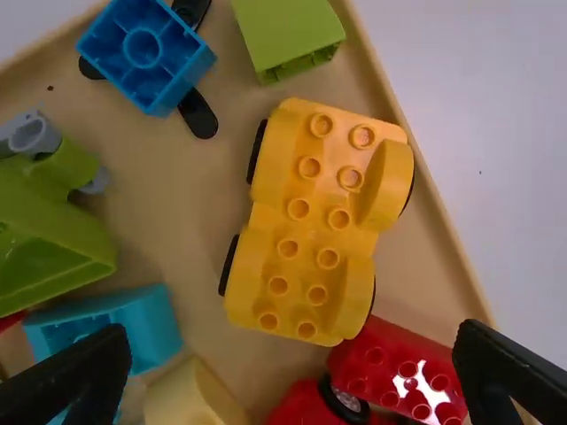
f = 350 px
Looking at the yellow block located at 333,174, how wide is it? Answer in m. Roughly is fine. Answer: Something like 0.05 metres.
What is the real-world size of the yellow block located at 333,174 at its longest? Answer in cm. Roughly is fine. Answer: 9 centimetres end to end.
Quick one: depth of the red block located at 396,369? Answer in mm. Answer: Around 152 millimetres.
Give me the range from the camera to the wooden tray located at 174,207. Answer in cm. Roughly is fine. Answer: Depth: 16 centimetres.
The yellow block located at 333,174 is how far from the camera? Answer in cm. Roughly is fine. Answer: It's 13 centimetres away.
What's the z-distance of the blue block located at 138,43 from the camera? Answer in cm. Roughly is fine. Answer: 12 centimetres, roughly.
